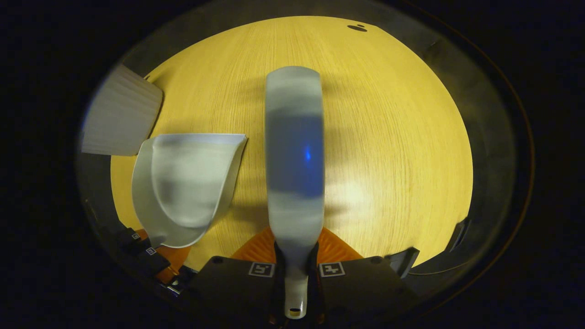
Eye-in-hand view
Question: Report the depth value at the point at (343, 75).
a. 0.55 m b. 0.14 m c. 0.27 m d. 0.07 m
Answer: b

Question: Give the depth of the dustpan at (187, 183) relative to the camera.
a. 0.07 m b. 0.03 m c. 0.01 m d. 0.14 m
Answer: d

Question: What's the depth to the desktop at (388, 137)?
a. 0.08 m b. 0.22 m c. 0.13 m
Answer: c

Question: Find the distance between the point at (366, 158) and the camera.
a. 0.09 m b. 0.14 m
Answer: b

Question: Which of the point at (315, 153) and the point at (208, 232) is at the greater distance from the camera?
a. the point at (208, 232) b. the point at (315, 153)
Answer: a

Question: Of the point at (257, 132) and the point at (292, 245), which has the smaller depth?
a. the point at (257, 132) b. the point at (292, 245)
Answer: b

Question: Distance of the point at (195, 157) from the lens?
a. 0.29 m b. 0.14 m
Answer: b

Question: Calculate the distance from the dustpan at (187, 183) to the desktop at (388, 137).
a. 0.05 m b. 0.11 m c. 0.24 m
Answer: c

